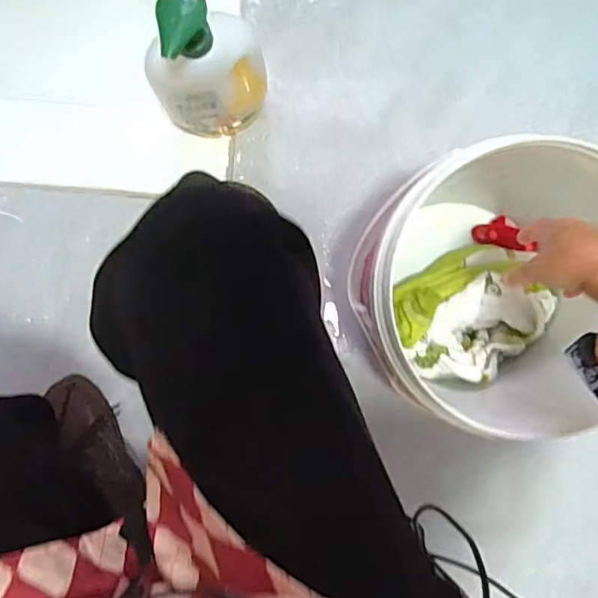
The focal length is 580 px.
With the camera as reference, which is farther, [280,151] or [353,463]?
[280,151]

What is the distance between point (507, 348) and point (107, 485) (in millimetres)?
499

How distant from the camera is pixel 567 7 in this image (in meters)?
0.792

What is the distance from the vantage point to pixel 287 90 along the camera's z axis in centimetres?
77.0

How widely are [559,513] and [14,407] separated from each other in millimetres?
715

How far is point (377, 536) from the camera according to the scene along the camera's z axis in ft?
1.135

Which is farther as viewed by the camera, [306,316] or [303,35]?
[303,35]

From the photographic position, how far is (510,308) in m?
0.678

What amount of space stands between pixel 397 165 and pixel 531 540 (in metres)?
0.556

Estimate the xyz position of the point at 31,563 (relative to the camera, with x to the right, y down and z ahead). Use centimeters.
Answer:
(-18.6, 18.4, 38.9)

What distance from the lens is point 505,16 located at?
2.589 feet

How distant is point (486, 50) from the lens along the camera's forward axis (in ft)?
2.588

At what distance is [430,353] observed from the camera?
66.7cm

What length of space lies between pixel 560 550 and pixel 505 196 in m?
0.492

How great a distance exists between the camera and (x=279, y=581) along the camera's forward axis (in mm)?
313

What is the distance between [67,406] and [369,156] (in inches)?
19.85

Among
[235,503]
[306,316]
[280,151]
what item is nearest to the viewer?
[235,503]

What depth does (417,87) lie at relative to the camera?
0.789m

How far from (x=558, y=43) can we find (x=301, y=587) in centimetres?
76.4

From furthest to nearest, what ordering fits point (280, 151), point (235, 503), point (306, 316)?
point (280, 151) → point (306, 316) → point (235, 503)

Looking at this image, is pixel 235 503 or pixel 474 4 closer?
pixel 235 503

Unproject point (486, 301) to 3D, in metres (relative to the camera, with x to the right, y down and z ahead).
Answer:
(0.215, 0.005, 0.673)

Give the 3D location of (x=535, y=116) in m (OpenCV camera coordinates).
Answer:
(0.308, -0.236, 0.781)
